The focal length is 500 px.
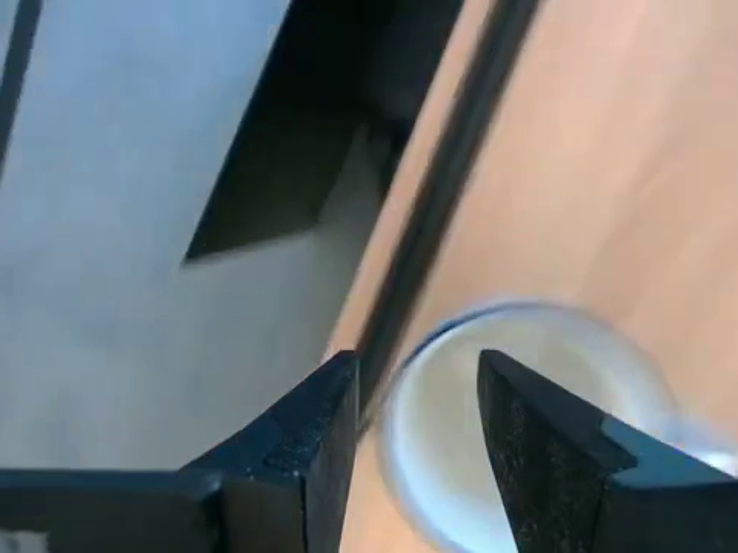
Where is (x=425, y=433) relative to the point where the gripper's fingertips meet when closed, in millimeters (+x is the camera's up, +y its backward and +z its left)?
(-64, -156, -20)

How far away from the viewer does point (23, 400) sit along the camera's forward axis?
1321 millimetres

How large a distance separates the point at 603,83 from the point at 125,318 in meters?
1.262

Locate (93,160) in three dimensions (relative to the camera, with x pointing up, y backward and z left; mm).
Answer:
(294, -1255, 699)

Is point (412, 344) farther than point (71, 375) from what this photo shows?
No

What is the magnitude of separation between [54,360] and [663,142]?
1.466m

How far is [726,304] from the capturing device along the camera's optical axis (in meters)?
0.237

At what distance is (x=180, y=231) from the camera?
1.210 m

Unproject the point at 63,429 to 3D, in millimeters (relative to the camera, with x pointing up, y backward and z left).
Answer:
(-405, -1302, 807)

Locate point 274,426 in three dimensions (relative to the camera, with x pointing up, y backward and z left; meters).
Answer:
(-0.021, -0.069, 0.013)

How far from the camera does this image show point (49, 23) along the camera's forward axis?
1263mm

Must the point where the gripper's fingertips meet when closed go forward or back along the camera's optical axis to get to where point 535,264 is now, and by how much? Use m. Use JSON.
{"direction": "forward", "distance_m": 0.140}

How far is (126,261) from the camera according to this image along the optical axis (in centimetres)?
124.3

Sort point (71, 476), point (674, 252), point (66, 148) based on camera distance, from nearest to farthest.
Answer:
1. point (71, 476)
2. point (674, 252)
3. point (66, 148)

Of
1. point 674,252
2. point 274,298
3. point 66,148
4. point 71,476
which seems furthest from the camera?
point 66,148

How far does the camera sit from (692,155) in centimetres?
23.6

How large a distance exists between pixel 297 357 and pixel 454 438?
93.4 cm

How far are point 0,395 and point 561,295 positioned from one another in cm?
157.6

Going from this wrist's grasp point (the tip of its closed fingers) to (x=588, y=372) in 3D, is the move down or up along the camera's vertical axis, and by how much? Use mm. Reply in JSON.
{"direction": "down", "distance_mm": 28}

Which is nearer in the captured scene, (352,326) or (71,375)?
(352,326)

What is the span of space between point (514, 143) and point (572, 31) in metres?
0.059

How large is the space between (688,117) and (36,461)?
1.615m

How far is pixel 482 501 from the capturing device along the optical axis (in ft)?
0.868

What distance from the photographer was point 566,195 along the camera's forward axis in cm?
24.5

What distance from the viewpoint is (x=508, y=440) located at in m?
0.086

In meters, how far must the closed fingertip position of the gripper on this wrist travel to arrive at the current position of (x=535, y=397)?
0.033

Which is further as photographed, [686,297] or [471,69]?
[471,69]
